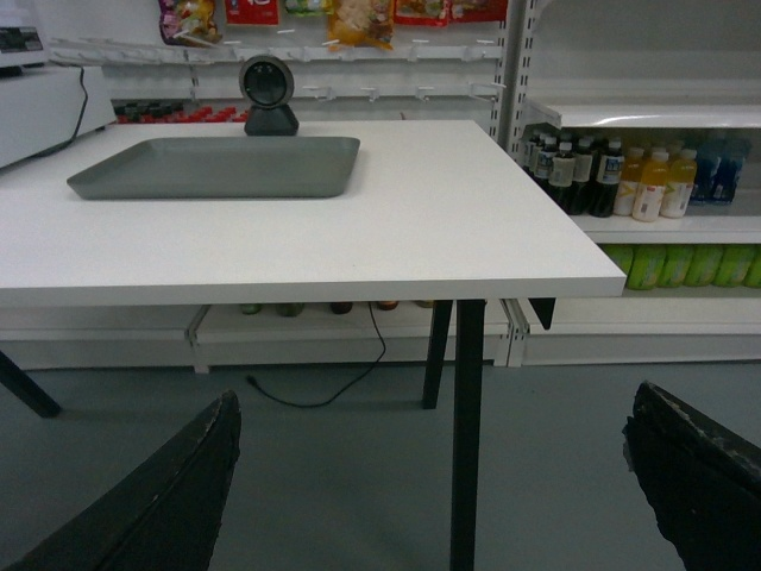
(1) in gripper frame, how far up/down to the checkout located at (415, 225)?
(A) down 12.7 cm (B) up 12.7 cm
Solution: (A) down 12.7 cm
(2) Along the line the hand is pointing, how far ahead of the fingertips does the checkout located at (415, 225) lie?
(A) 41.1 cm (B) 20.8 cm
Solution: (A) 41.1 cm
